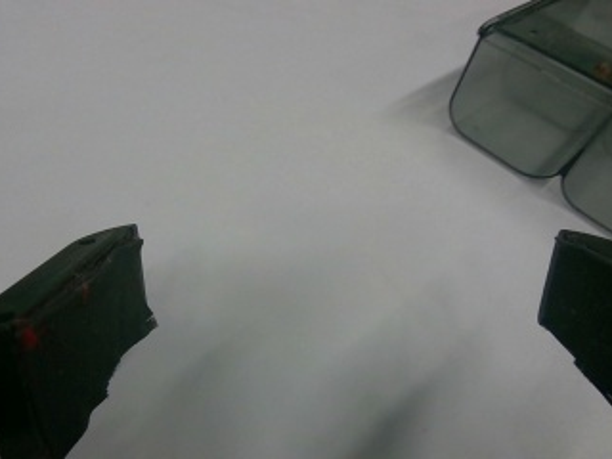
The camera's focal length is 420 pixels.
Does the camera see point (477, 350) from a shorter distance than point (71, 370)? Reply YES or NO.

NO.

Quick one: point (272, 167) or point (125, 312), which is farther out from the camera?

point (272, 167)

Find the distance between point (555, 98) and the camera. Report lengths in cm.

16.7

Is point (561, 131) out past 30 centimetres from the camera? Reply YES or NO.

NO.

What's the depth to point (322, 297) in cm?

13.3

